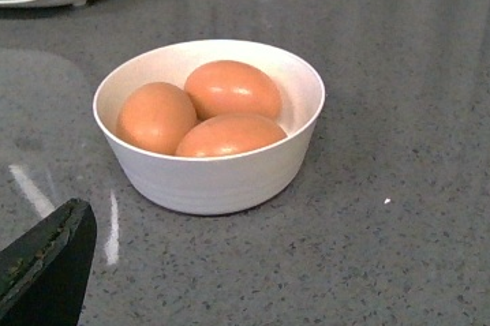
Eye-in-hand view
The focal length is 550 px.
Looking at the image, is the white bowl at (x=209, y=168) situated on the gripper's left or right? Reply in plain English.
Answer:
The lateral correction needed for the white bowl at (x=209, y=168) is to the left.
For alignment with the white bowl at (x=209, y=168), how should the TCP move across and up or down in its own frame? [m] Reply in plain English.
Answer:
The alignment correction needed for the white bowl at (x=209, y=168) in the gripper's frame is 0.031 meters left and 0.077 meters down.
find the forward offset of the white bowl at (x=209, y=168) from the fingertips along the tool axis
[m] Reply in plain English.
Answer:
The forward distance from the fingertips along the gripper's pointing direction to the white bowl at (x=209, y=168) is 0.112 meters.
